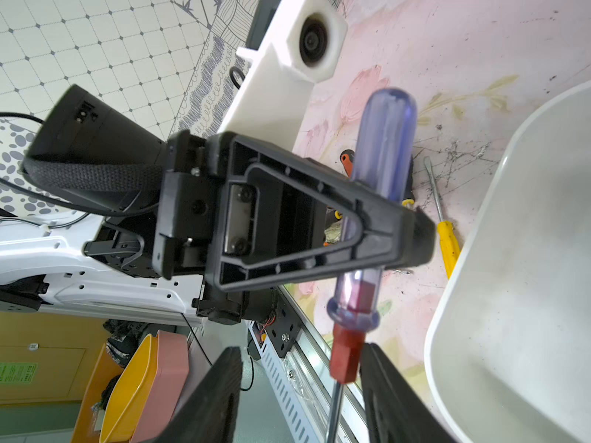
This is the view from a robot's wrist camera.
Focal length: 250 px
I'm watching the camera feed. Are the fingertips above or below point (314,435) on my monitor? above
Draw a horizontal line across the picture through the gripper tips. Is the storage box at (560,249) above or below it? above
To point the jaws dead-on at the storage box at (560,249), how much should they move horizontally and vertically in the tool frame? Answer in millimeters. right by 211 mm and down by 24 mm
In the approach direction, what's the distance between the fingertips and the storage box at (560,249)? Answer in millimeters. around 107 mm
